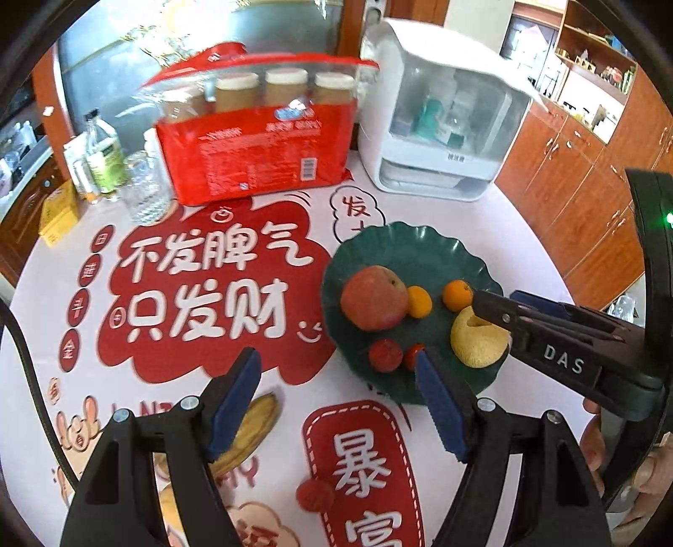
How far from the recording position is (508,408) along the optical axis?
0.239 m

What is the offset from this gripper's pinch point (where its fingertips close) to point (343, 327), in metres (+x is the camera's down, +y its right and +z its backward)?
(0.007, 0.009, -0.128)

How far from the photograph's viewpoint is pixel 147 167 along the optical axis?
338 mm

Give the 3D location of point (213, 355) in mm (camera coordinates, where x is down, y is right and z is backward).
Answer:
(73, -127, -243)

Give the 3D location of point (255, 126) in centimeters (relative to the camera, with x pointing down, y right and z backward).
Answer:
(-20.4, -10.2, -27.7)

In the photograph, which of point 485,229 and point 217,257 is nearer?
point 217,257

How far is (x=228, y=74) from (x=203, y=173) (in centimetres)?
14.5

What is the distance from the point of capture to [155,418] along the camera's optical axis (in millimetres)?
66

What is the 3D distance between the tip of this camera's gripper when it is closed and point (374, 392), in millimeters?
140

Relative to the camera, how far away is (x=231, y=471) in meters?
0.182

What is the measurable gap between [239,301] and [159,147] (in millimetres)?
255

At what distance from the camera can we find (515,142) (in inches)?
55.89

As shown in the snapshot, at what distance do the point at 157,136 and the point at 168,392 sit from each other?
323 mm

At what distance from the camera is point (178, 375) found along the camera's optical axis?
8.81 inches

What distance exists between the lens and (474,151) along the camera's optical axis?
34.1 cm

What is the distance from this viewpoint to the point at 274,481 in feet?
0.602

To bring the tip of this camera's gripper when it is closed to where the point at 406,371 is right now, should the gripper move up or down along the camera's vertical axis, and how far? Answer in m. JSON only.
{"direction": "down", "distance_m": 0.053}

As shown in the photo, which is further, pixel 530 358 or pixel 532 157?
pixel 532 157

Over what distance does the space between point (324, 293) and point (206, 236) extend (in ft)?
0.641

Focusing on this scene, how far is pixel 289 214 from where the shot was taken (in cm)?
36.7

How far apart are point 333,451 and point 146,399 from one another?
0.203 metres

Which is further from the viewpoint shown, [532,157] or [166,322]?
[532,157]

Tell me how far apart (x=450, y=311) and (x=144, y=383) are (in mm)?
366

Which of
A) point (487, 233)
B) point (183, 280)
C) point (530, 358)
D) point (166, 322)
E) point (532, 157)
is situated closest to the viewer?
point (530, 358)

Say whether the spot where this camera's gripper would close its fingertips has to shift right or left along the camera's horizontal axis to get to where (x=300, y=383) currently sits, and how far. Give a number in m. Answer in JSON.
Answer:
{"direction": "left", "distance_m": 0.034}

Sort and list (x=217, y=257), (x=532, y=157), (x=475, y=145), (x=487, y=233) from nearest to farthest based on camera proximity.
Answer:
1. (x=217, y=257)
2. (x=475, y=145)
3. (x=487, y=233)
4. (x=532, y=157)

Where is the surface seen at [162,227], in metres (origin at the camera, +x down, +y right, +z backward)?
(-0.089, -0.267, -0.329)
